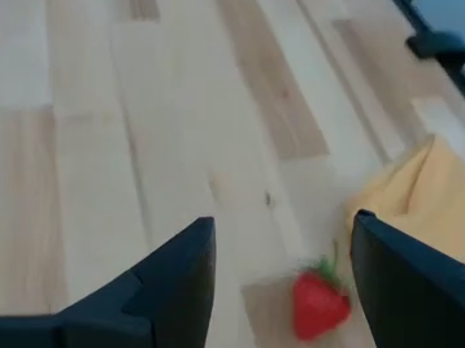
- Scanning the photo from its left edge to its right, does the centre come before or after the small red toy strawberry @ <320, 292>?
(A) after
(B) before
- B
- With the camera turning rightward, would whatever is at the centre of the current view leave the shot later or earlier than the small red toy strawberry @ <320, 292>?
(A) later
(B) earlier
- B
